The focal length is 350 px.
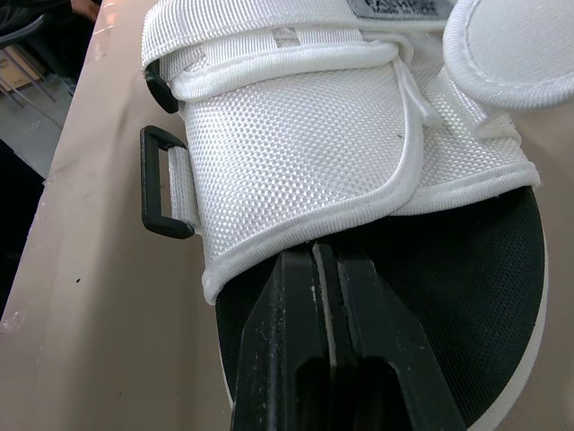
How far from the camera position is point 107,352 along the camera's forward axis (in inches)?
5.07

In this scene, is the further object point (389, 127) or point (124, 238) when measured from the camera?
point (124, 238)

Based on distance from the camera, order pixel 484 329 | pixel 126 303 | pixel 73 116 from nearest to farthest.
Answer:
pixel 484 329
pixel 126 303
pixel 73 116

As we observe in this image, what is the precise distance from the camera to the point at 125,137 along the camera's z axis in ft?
0.727

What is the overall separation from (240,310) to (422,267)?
5.0 cm

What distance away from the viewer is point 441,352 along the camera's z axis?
0.078 m

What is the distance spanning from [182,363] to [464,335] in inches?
3.44

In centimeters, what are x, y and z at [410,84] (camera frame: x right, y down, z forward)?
(3.5, -3.9, 10.2)

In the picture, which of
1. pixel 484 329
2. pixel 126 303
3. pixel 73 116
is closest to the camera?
pixel 484 329

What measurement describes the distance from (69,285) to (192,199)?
98 millimetres

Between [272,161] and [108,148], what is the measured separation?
0.570 feet

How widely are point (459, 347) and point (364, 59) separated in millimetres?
81

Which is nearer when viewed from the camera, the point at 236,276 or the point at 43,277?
the point at 236,276

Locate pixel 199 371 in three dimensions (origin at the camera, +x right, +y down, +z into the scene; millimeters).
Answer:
(-29, 50, 113)

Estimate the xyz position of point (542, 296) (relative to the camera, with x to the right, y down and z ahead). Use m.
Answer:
(0.059, 0.019, 0.081)

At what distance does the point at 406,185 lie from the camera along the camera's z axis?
0.086 meters

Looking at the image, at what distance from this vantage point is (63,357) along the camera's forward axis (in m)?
0.134

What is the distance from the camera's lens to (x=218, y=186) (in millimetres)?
95

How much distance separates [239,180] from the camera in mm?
92

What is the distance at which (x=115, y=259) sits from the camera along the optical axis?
158 mm

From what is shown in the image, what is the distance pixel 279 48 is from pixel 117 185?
0.448 feet

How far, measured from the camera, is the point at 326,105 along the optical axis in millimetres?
95
